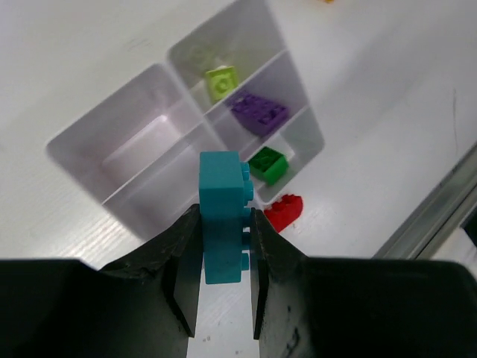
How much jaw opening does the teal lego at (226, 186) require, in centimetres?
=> 2.1 cm
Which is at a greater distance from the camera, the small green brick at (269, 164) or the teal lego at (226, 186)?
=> The small green brick
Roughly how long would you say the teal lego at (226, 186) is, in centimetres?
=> 6.9 cm
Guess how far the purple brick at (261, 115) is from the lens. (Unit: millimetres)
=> 308 mm
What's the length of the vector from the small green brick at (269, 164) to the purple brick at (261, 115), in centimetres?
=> 5.3 cm
